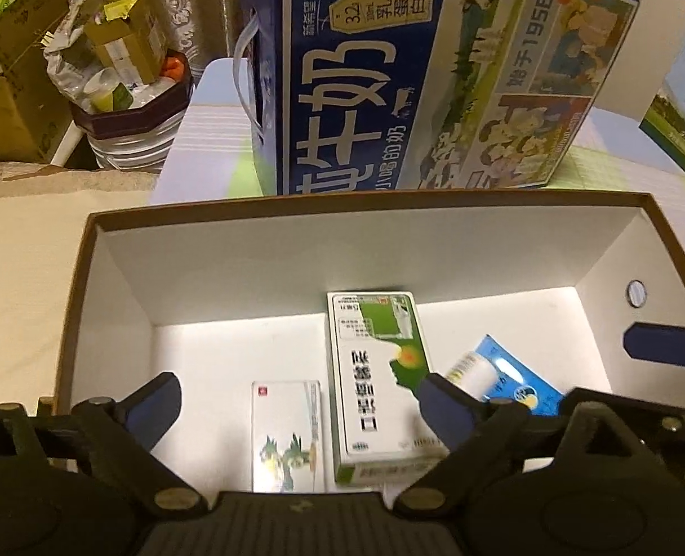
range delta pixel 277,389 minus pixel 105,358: 0.05 m
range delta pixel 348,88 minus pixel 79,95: -0.49 m
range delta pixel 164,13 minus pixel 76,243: 0.52 m
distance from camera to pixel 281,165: 0.26 m
